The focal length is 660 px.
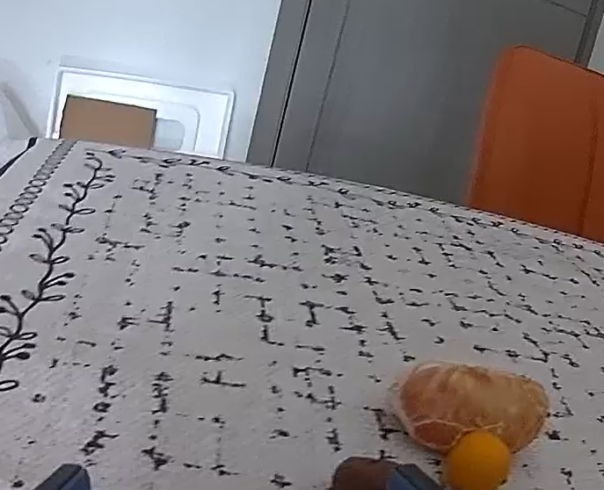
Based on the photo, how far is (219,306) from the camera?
1.011ft

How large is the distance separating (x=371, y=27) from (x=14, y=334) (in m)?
1.554

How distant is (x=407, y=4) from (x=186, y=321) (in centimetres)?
153.3

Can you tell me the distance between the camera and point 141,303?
29.6cm

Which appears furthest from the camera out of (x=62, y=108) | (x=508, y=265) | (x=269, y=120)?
(x=269, y=120)

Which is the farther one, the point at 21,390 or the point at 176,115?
the point at 176,115

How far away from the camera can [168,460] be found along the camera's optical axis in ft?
0.681

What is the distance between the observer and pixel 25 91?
5.283ft

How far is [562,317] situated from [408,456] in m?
0.203

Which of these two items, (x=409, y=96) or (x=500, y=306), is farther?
(x=409, y=96)

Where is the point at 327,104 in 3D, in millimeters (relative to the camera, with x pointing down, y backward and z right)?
(-373, -1717, 71)

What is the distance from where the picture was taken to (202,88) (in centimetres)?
167.9

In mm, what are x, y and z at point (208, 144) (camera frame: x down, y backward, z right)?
(-268, -1706, -242)

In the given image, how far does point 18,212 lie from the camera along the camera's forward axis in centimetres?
34.9

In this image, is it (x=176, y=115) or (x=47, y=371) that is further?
(x=176, y=115)

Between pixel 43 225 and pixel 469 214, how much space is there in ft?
1.150

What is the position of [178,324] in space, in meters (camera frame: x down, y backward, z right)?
(0.035, -0.286, -0.055)

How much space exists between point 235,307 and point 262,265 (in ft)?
0.181

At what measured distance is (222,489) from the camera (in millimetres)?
203

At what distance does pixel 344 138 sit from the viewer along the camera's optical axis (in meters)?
1.760

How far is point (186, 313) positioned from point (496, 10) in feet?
5.367

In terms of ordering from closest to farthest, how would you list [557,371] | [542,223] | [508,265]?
[557,371]
[508,265]
[542,223]

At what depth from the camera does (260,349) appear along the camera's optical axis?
0.282 m
